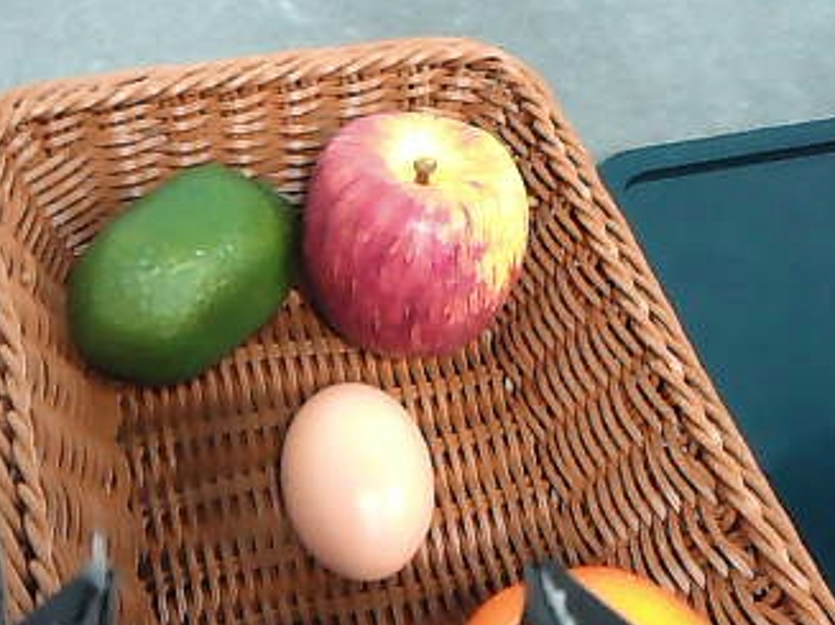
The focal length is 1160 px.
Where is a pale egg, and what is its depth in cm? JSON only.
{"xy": [358, 475], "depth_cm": 31.9}
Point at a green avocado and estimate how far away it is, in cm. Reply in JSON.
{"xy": [192, 266], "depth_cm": 33.8}
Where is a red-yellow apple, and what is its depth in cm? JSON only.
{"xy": [414, 210], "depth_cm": 33.6}
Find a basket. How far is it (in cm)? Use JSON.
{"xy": [586, 445], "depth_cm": 35.4}
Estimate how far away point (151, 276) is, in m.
0.34
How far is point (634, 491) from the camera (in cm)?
33.8
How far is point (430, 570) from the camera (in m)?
0.35
